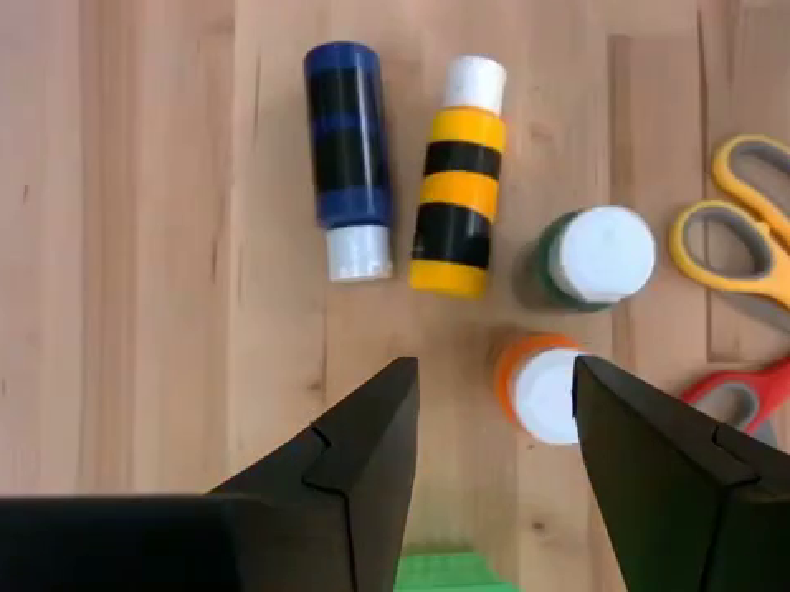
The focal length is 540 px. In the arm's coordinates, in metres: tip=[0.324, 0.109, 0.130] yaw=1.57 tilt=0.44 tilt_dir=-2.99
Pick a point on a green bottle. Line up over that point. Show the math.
Green bottle: pixel (592, 257)
Going straight down, the gripper lands at: (501, 371)
Error right in the picture ≈ 0.025 m
Error up in the picture ≈ 0.032 m
Picture right, in the arm's axes = (cos(yaw), sin(yaw)) = (cos(1.57), sin(1.57)) = (0.001, 1.000)
Picture up, in the arm's axes = (-sin(yaw), cos(yaw)) = (-1.000, 0.001)
Move = error right × picture right + error up × picture up = 0.025 × (0.001, 1.000) + 0.032 × (-1.000, 0.001) = (-0.032, 0.025) m
Target = tip + move = (0.324, 0.109) + (-0.032, 0.025) = (0.292, 0.134) m
Distance to move = √((-0.032)² + 0.025²) = 0.041 m
Lined up already (within 0.02 m)? 0.041 ≥ 0.02, so no
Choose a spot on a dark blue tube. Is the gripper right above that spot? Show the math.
Dark blue tube: pixel (349, 157)
Going straight down, the gripper lands at: (501, 371)
Error right in the picture ≈ -0.061 m
Error up in the picture ≈ 0.082 m
Picture right, in the arm's axes = (cos(yaw), sin(yaw)) = (cos(1.57), sin(1.57)) = (0.001, 1.000)
Picture up, in the arm's axes = (-sin(yaw), cos(yaw)) = (-1.000, 0.001)
Move = error right × picture right + error up × picture up = -0.061 × (0.001, 1.000) + 0.082 × (-1.000, 0.001) = (-0.082, -0.061) m
Target = tip + move = (0.324, 0.109) + (-0.082, -0.061) = (0.242, 0.048) m
Distance to move = √((-0.082)² + (-0.061)²) = 0.102 m
Lined up (within 0.02 m)? 0.102 ≥ 0.02, so no
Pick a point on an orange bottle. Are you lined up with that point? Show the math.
Orange bottle: pixel (546, 389)
Going straight down, the gripper lands at: (501, 371)
Error right in the picture ≈ 0.013 m
Error up in the picture ≈ -0.005 m
Picture right, in the arm's axes = (cos(yaw), sin(yaw)) = (cos(1.57), sin(1.57)) = (0.001, 1.000)
Picture up, in the arm's axes = (-sin(yaw), cos(yaw)) = (-1.000, 0.001)
Move = error right × picture right + error up × picture up = 0.013 × (0.001, 1.000) + (-0.005) × (-1.000, 0.001) = (0.005, 0.013) m
Target = tip + move = (0.324, 0.109) + (0.005, 0.013) = (0.329, 0.122) m
Distance to move = √(0.005² + 0.013²) = 0.014 m
Lined up (within 0.02 m)? 0.014 < 0.02, so yes
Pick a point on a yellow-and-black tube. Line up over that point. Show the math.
Yellow-and-black tube: pixel (460, 177)
Going straight down, the gripper lands at: (501, 371)
Error right in the picture ≈ -0.015 m
Error up in the picture ≈ 0.074 m
Picture right, in the arm's axes = (cos(yaw), sin(yaw)) = (cos(1.57), sin(1.57)) = (0.001, 1.000)
Picture up, in the arm's axes = (-sin(yaw), cos(yaw)) = (-1.000, 0.001)
Move = error right × picture right + error up × picture up = -0.015 × (0.001, 1.000) + 0.074 × (-1.000, 0.001) = (-0.074, -0.015) m
Target = tip + move = (0.324, 0.109) + (-0.074, -0.015) = (0.250, 0.094) m
Distance to move = √((-0.074)² + (-0.015)²) = 0.076 m
Lined up already (within 0.02 m)? 0.076 ≥ 0.02, so no
